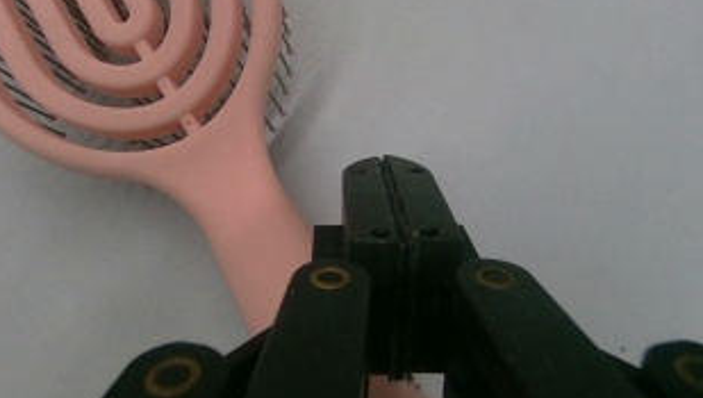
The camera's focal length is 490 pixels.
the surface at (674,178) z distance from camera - 13.8 cm
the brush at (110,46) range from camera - 9.0 cm
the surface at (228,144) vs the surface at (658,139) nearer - the surface at (228,144)
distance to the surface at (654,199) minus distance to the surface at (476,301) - 7.0 cm
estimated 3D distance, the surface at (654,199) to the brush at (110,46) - 13.8 cm
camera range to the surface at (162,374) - 5.5 cm
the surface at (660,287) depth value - 13.0 cm
